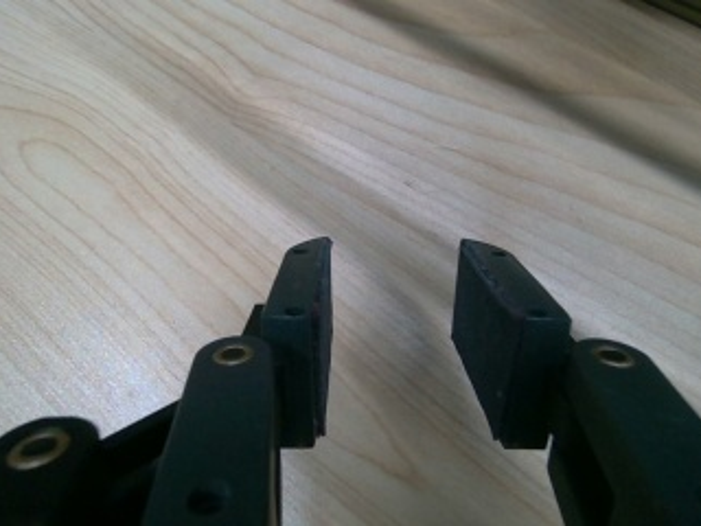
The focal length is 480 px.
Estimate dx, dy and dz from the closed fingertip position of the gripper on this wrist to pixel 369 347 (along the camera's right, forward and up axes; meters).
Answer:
(-0.005, 0.008, -0.015)

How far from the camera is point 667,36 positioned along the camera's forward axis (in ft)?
0.485

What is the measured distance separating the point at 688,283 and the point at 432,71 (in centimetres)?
9.4

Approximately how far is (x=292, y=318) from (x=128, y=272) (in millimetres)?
80

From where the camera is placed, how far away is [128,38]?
163 mm

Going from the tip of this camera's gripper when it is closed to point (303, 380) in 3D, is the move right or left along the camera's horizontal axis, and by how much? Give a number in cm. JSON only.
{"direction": "left", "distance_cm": 1.7}

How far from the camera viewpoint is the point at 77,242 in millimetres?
137

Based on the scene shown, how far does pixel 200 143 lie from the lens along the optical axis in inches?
5.73

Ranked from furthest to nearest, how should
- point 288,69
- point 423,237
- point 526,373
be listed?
point 288,69, point 423,237, point 526,373

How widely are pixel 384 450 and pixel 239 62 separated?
0.126m

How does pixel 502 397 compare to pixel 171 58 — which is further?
pixel 171 58

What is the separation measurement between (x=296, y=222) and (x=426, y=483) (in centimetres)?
7.4

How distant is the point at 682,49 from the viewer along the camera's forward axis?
0.146 meters

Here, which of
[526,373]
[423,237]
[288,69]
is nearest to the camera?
[526,373]

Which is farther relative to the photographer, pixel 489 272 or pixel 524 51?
pixel 524 51

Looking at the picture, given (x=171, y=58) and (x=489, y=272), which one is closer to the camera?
(x=489, y=272)

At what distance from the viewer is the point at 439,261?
0.417ft

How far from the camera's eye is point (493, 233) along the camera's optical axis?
0.129 meters

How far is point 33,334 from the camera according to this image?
12.8cm

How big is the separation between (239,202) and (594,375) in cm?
10.3

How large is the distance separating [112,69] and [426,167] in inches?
4.32

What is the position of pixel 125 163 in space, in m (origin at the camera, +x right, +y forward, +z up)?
(-0.068, 0.145, 0.030)

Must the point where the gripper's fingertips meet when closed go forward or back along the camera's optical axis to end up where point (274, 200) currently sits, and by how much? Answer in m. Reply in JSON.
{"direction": "forward", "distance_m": 0.025}

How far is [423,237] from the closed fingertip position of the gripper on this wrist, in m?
0.024

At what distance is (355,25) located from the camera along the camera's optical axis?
158 millimetres

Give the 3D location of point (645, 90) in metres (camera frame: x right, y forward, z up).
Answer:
(0.089, 0.141, 0.052)

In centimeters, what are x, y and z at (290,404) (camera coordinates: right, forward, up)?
(-0.9, 7.4, -2.2)
